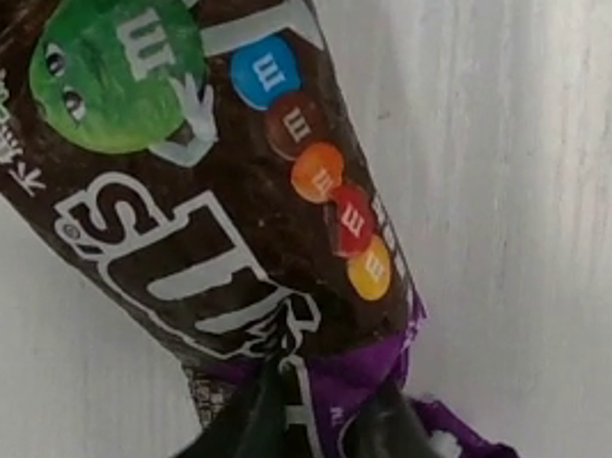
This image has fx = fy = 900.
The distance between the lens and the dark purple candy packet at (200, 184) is 0.112 metres.
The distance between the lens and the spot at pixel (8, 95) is 0.112 metres.
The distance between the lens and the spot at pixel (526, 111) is 0.137 metres.
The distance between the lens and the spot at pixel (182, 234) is 0.116 metres.
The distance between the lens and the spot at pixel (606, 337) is 0.142 metres.
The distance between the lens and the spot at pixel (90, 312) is 0.155 metres.
